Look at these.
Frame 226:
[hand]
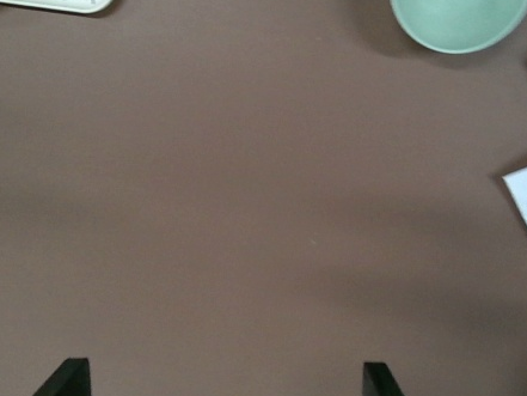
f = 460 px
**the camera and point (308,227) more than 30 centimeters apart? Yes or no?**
Yes.

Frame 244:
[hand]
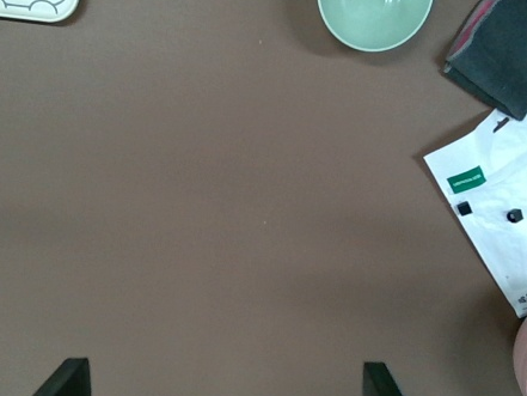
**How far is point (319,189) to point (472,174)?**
18.5 centimeters.

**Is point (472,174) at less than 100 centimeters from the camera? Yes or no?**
Yes.

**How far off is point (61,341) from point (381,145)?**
48.5 centimeters.

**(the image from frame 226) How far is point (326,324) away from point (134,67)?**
35.7 centimeters.

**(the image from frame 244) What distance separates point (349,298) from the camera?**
60.5 centimeters.

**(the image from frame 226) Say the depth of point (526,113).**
46.6 centimeters.

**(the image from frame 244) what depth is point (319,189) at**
57.3 centimeters.

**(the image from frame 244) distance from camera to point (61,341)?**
60.6 centimeters.

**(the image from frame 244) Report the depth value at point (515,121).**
55.4 centimeters.

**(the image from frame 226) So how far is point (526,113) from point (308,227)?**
25.0 centimeters.

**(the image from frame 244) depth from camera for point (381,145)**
56.3 centimeters.

